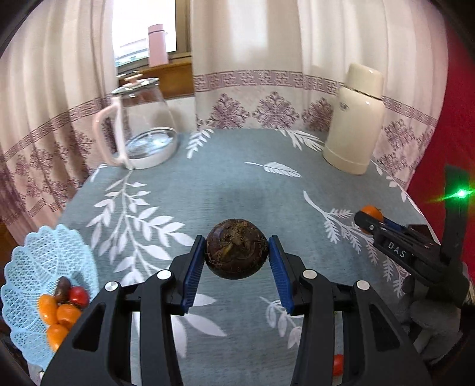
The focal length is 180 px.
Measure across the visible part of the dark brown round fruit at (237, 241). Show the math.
Real span ≈ 4.0 cm
Endpoints: (234, 279), (239, 219)
Span in the image = √((239 − 234)² + (279 − 219)²) = 60 px
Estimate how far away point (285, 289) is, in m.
0.07
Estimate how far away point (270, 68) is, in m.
0.43
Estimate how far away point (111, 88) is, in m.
0.41
